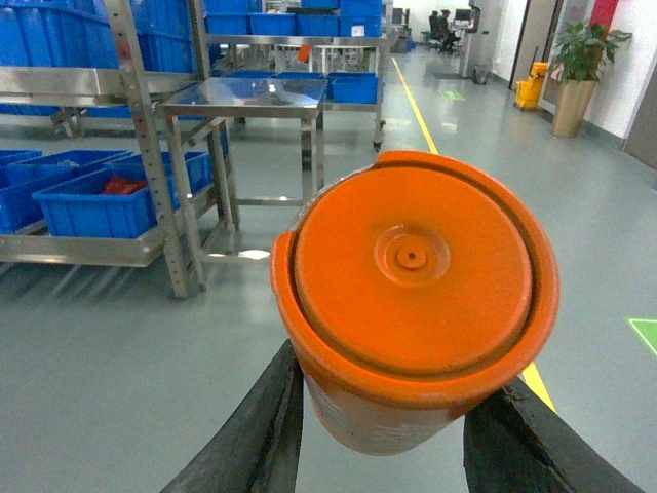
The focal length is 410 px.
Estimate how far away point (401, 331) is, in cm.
6.1
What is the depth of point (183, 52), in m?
1.760
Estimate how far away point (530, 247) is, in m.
0.070
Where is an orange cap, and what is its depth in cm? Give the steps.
Position in the image: (416, 282)
Edges: (347, 178), (485, 395)
Apparent size = sqrt((485 - 347)**2 + (395 - 178)**2) = 257 px
Actual size ~ 4.1 cm
Depth = focal length * actual size / apparent size = 410 * 4.1 / 257 = 6.5 cm
